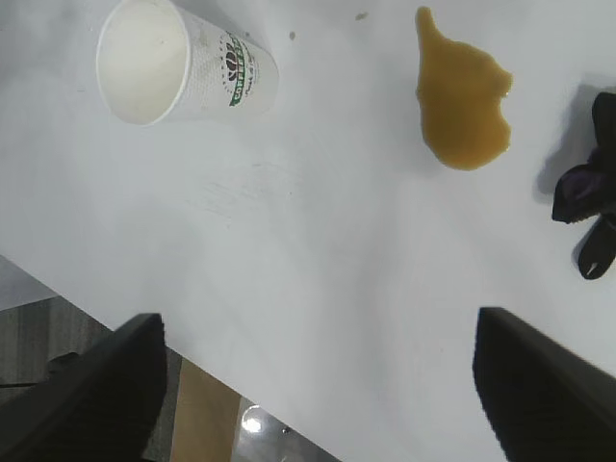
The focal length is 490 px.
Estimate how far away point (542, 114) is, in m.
0.30
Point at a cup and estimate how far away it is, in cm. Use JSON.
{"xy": [167, 66], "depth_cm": 34.0}
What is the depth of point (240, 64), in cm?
33.1
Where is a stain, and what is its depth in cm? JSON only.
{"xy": [463, 86], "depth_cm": 32.2}
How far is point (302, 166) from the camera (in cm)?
39.1
